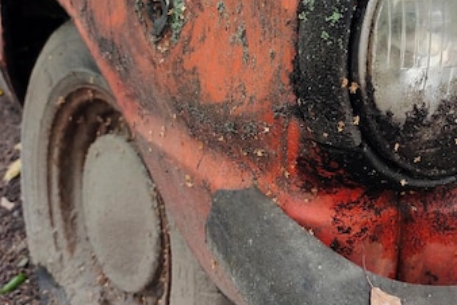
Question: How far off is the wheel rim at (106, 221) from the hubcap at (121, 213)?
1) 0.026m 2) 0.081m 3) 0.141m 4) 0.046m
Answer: 4

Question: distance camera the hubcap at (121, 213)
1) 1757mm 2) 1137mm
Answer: 2

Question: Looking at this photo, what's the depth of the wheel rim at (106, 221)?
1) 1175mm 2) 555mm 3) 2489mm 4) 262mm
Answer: 1

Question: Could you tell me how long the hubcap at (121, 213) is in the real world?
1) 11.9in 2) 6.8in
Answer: 2

